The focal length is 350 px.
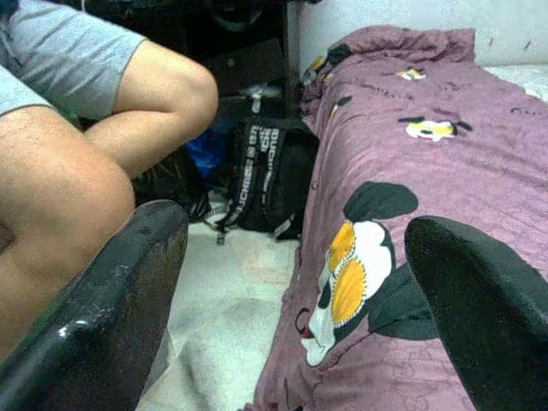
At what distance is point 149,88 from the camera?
0.64 meters

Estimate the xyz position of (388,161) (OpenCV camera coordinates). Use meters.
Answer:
(0.179, -0.070, 0.553)

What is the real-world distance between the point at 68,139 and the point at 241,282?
25.20 inches

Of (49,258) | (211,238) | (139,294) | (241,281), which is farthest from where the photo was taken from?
(211,238)

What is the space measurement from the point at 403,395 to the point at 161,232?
231 millimetres

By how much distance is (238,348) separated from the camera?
30.74 inches

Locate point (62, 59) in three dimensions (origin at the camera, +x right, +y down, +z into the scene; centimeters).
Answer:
(-35.5, -24.4, 58.1)

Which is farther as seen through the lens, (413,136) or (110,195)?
(413,136)

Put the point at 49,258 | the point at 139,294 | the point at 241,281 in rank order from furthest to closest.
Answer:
1. the point at 241,281
2. the point at 49,258
3. the point at 139,294

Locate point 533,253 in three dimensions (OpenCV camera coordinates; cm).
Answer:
(24.8, 4.6, 33.4)

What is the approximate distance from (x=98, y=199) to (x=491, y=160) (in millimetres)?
542

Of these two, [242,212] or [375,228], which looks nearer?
[375,228]

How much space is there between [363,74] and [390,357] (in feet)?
3.21

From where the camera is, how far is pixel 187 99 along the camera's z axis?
66.3 centimetres

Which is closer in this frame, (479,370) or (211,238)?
(479,370)

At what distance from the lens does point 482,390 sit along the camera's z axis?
7.0cm

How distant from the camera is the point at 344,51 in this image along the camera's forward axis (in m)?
1.23

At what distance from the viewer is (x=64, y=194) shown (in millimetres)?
357

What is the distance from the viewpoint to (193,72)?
664 millimetres

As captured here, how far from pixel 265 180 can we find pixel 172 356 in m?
0.54

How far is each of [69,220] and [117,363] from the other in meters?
0.35

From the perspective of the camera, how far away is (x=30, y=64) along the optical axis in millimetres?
558

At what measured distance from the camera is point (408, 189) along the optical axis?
0.47m
